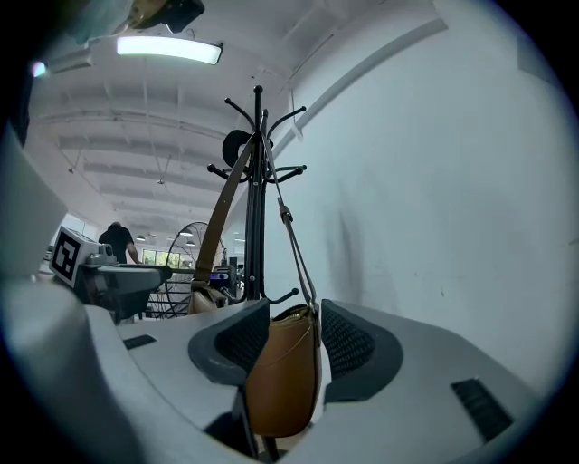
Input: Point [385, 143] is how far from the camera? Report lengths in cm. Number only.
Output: 41.8
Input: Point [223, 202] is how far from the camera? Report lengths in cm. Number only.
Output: 27.0
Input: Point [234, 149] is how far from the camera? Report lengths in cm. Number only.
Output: 37.6
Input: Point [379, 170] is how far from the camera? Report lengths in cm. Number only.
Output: 44.0
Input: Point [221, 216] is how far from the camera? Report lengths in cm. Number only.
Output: 26.7
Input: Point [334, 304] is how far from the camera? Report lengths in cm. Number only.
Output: 10.0
